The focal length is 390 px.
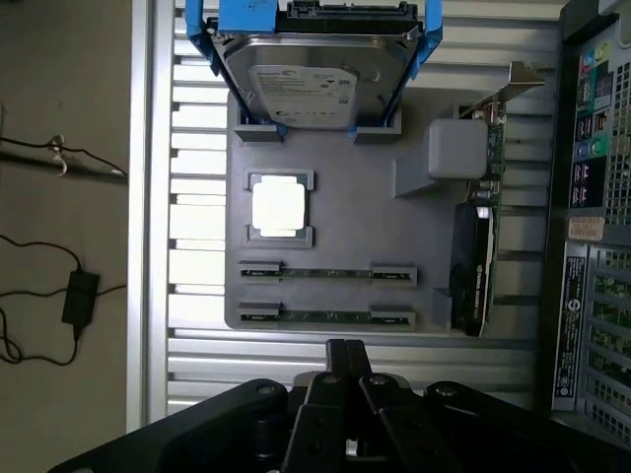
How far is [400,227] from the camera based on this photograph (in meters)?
0.329

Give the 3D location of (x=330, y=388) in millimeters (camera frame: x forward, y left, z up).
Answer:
(106, -4, -40)

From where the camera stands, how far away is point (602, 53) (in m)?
0.283

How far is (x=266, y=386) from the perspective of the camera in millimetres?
104

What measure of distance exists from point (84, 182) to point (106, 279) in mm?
302

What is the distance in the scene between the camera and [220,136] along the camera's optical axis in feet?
1.106

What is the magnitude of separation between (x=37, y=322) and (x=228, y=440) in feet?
4.587

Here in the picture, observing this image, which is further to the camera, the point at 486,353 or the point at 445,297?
the point at 486,353

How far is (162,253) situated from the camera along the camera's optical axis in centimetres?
34.1

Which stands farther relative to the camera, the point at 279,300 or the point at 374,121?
the point at 279,300

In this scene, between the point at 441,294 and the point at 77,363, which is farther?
the point at 77,363

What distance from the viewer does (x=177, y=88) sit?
33.7 centimetres

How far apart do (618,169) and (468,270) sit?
12.5 cm

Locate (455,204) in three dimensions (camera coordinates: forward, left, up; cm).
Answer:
(32.8, -12.0, 3.1)

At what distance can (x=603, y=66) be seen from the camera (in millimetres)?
281

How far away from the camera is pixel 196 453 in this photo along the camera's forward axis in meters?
0.086

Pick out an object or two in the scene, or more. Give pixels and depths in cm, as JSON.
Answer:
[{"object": "ram", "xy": [324, 314], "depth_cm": 33.4}, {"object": "grey holder", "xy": [345, 212], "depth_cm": 33.0}, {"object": "upright green card", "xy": [473, 266], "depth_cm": 26.1}, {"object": "square processor", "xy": [278, 206], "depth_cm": 31.8}, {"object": "slatted table", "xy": [196, 365], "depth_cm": 34.3}, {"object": "grey block", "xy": [456, 147], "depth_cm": 19.1}]

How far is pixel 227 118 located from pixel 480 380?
1.038 feet
